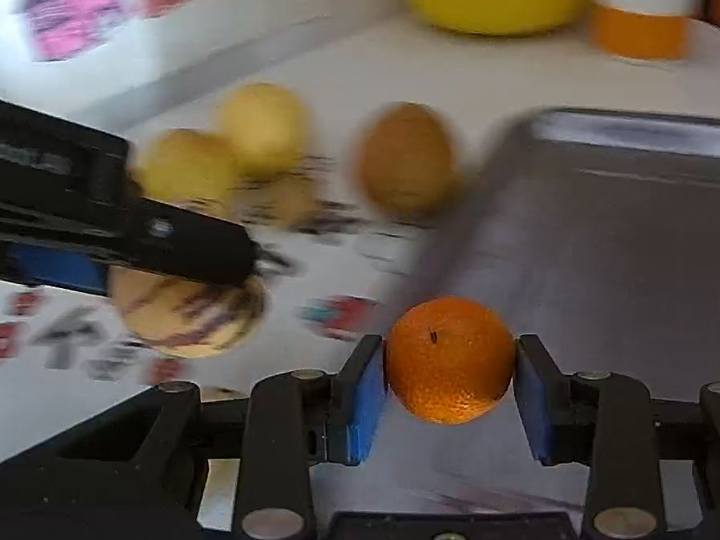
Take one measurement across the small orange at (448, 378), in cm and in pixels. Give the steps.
Real size ~ 2.9 cm
Edge pixels: (448, 296), (448, 426)
Apparent size = 426 - 296 = 130 px
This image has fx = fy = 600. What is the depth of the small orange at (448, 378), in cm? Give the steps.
Depth = focal length * real size / apparent size = 600 * 2.9 / 130 = 13.4 cm
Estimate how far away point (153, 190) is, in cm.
27.5
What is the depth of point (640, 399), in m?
0.087
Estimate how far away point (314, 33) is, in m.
0.515
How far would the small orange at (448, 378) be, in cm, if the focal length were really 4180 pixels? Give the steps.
Depth = focal length * real size / apparent size = 4180 * 2.9 / 130 = 93.2 cm
